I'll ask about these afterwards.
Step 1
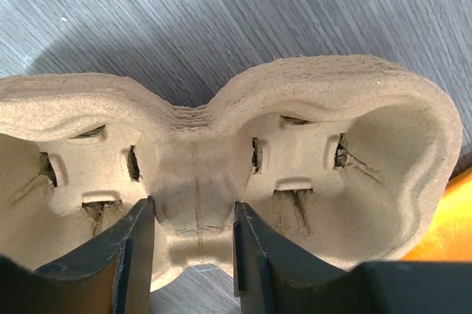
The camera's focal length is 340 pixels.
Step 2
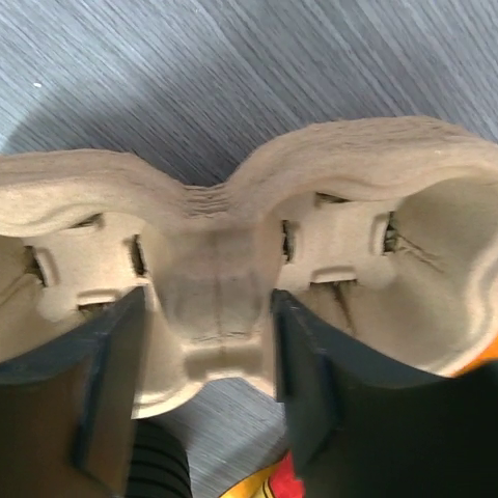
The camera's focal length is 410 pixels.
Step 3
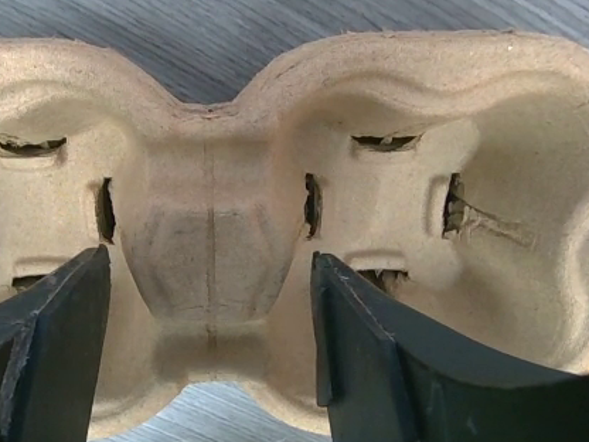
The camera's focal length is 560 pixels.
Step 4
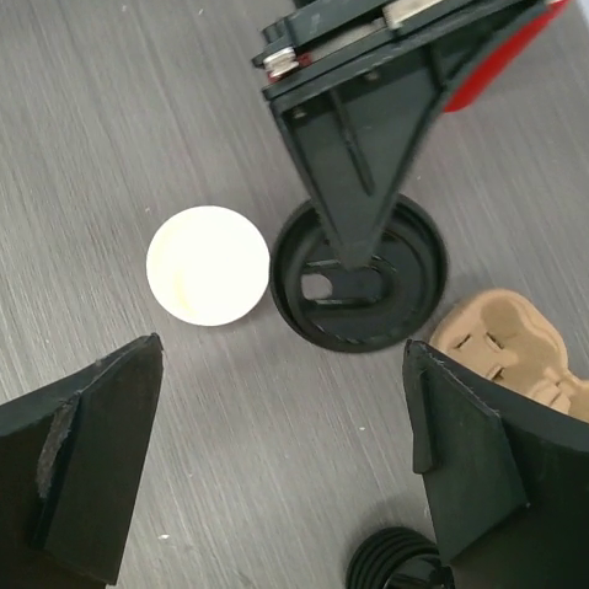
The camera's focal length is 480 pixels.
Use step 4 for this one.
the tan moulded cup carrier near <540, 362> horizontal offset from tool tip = right: 22.3 cm
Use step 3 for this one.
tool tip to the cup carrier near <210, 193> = 3.4 cm
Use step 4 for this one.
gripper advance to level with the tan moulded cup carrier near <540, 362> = 14.3 cm
